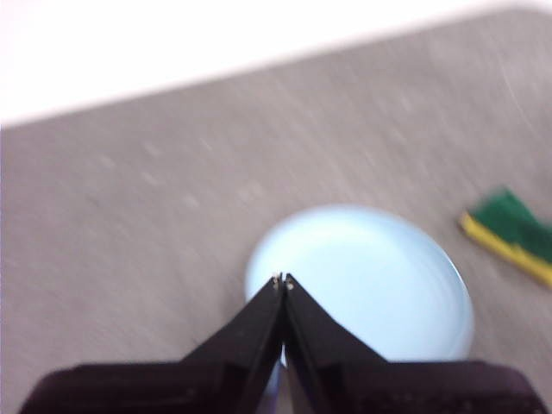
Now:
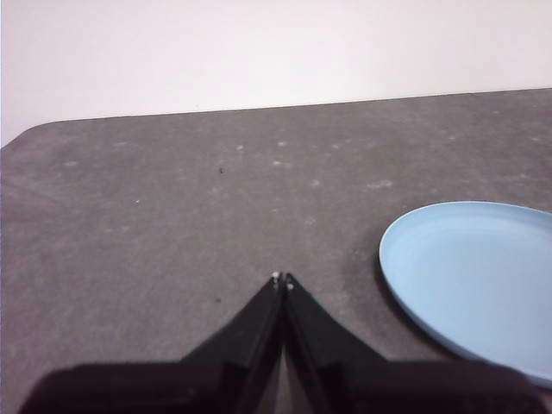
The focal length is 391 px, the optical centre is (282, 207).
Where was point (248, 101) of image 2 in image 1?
[108, 91]
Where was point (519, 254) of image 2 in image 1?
[361, 254]
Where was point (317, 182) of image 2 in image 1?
[192, 197]
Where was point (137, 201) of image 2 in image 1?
[6, 260]
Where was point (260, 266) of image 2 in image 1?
[144, 318]
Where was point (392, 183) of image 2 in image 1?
[262, 188]
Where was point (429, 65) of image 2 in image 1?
[288, 28]
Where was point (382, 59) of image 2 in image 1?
[241, 29]
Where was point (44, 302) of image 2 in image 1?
out of view
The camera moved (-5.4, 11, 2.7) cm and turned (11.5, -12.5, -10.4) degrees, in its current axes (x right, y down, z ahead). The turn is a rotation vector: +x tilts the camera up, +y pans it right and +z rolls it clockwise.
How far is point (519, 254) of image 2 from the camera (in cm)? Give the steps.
Same point in image 1: (361, 254)
Lens distortion: small
Corrected for the turn = (361, 254) rotated by (-11.5, 12.5, 10.4) degrees = (443, 367)
Disparity in y = 367 - 254 = 113 px
Pixels from centre = 367 - 207 = 160 px
Depth = (focal length * move down - pixels from centre * move ahead) / disparity = (391 * 11 - 160 * 2.7) / 113 = (4301 - 432) / 113 = 3869 / 113 = 34.2 cm
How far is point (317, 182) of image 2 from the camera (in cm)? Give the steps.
Same point in image 1: (192, 197)
Lens distortion: small
Corrected for the turn = (192, 197) rotated by (-11.5, 12.5, 10.4) degrees = (274, 267)
Disparity in y = 267 - 182 = 85 px
Pixels from centre = 267 - 207 = 60 px
Depth = (focal length * move down - pixels from centre * move ahead) / disparity = (391 * 11 - 60 * 2.7) / 85 = (4301 - 162) / 85 = 4139 / 85 = 48.7 cm
